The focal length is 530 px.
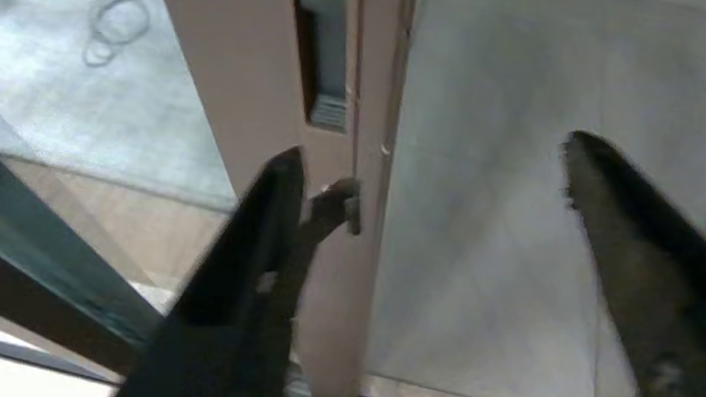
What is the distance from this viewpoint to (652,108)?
52.33 inches

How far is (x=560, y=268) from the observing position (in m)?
1.193

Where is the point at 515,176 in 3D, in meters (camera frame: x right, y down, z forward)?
(0.394, -0.053, 1.252)

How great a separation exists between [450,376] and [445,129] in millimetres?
578

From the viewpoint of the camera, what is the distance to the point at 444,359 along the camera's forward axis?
44.85 inches

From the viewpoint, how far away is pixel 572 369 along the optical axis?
1.128m

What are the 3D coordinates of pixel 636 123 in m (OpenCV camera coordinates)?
(0.742, -0.196, 1.317)

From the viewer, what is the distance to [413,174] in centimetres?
126.5

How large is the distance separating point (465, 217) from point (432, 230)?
8.5cm

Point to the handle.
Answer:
(322, 50)

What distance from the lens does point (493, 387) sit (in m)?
1.134

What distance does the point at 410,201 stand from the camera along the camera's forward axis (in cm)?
124.2

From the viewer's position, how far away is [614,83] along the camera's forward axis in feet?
4.453

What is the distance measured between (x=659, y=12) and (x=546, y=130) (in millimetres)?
558

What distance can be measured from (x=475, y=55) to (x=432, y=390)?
0.846m
